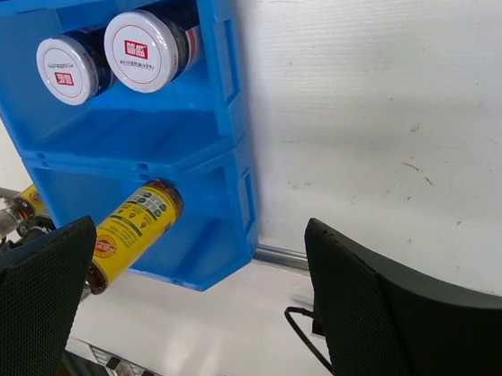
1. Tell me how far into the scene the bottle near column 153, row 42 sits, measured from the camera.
The bottle near column 153, row 42 sits about 10.1 in away.
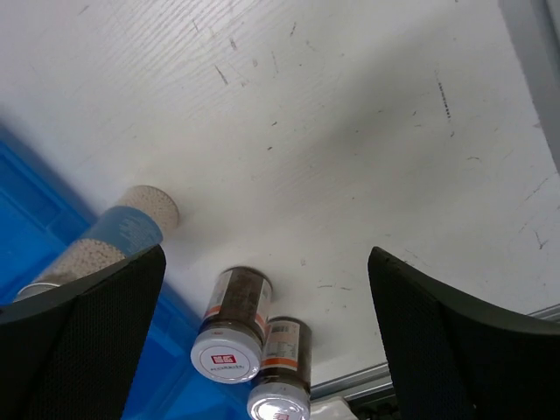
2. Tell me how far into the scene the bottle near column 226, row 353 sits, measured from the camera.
The bottle near column 226, row 353 sits about 11.4 in away.
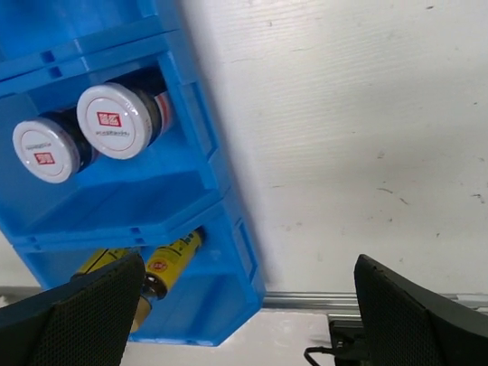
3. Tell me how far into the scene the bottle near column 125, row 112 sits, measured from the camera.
The bottle near column 125, row 112 sits about 10.8 in away.
